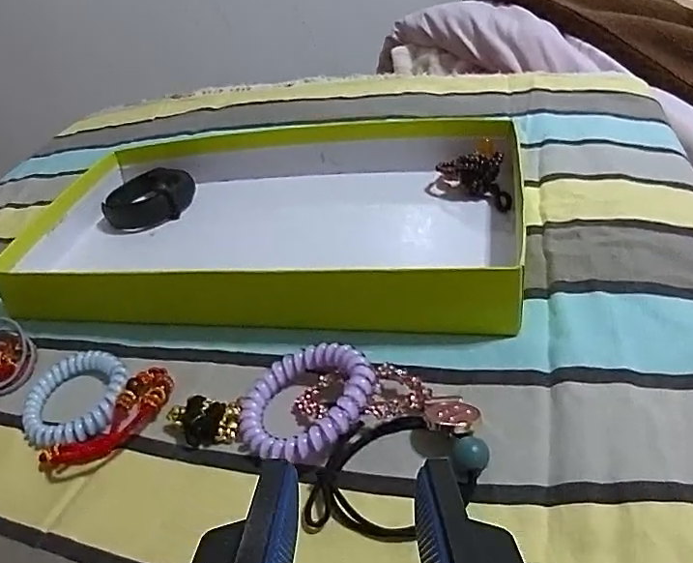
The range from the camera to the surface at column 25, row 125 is 52in.
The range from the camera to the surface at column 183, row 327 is 11in.
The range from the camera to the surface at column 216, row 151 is 15in.
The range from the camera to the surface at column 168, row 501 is 8in.
